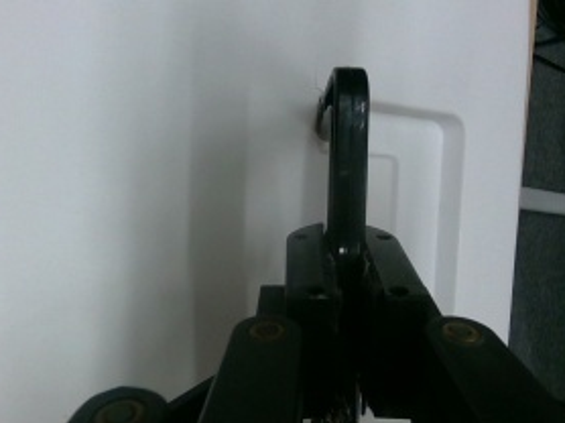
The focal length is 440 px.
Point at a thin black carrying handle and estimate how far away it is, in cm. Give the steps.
Position in the image: (346, 92)
Edge pixels: (338, 265), (344, 68)
Apparent size = √((344 - 338)² + (265 - 68)²) = 197 px
Real size ≈ 4.0 cm
Distance = focal length · real size / apparent size = 440 · 4.0 / 197 = 8.9 cm
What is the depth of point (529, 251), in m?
1.413
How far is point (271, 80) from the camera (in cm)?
17.2
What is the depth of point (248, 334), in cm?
7.2
